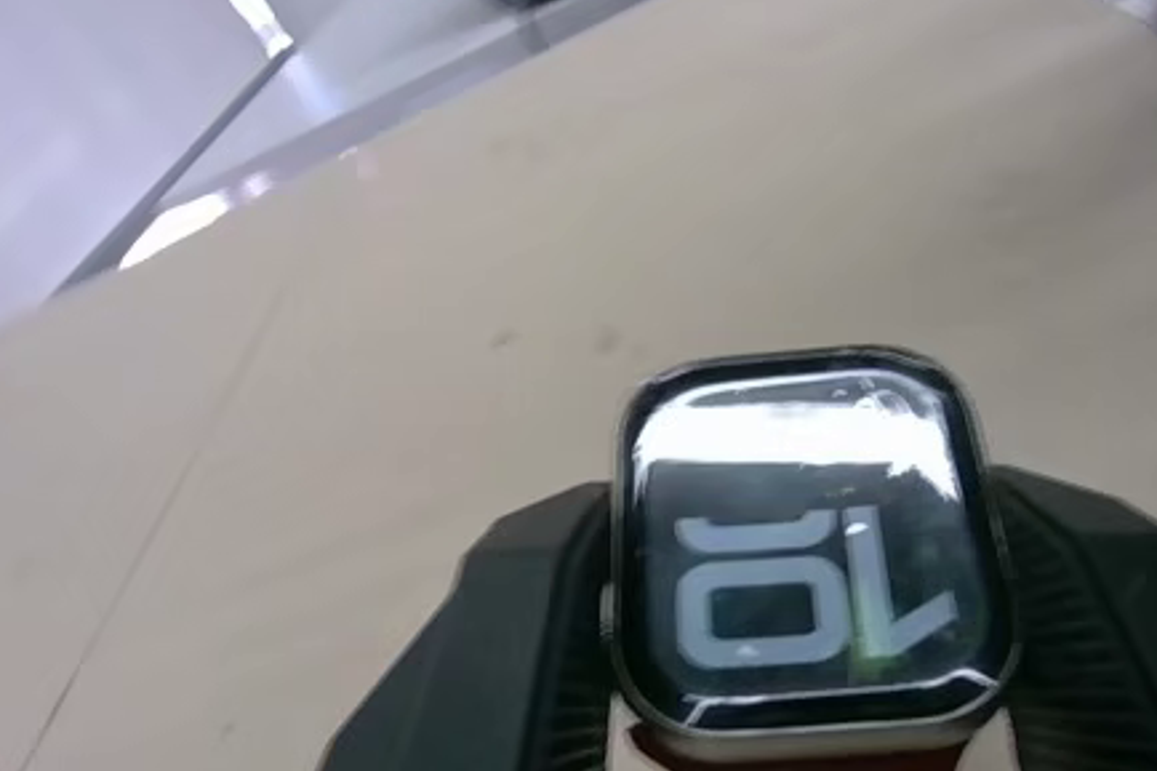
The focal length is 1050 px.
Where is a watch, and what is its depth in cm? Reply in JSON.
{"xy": [811, 580], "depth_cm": 8.9}
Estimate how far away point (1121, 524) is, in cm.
8.1
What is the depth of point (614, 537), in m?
0.095
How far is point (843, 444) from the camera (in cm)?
9.4
